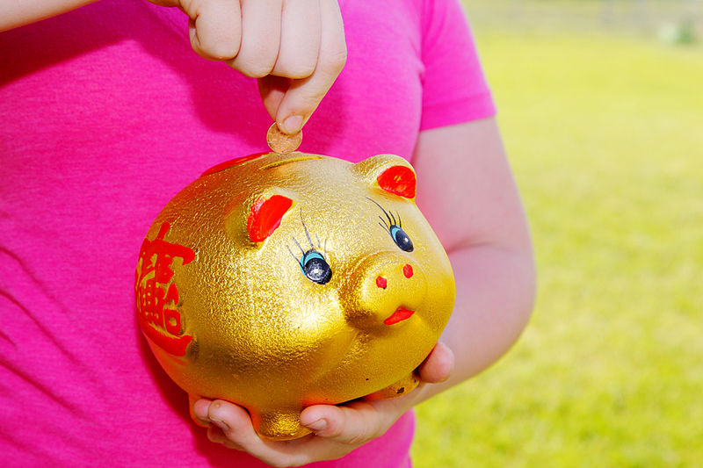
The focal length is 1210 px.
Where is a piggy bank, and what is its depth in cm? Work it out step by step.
Pixel: (293, 284)
Edges: (138, 306), (449, 266)
Size in pixels = √((449 − 138)² + (306 − 266)²) = 314 px
Physical size ≈ 17.0 cm
Depth = focal length × physical size / size in pixels = 1210 × 17.0 / 314 = 65.5 cm
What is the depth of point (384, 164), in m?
0.693
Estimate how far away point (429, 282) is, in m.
0.665
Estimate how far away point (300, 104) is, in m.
0.668
